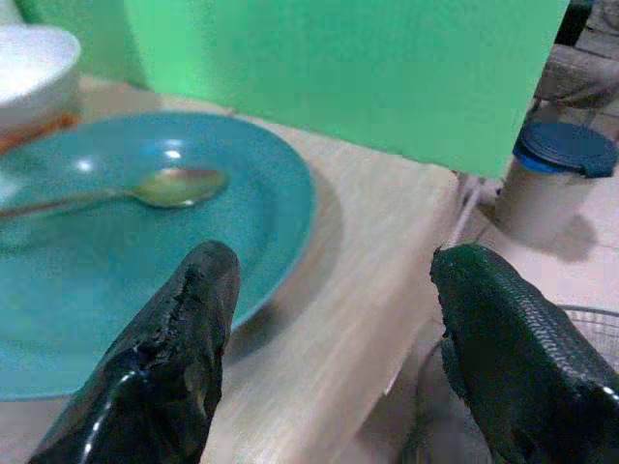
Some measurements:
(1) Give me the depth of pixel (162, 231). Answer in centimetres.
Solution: 25.1 centimetres.
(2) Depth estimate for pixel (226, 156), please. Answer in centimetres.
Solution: 28.4 centimetres.
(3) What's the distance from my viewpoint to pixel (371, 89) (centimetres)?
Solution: 28.6 centimetres.
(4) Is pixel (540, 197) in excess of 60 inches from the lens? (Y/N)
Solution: N.
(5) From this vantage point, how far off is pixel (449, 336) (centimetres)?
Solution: 9.5 centimetres.
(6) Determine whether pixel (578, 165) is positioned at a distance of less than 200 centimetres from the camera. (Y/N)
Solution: Y.
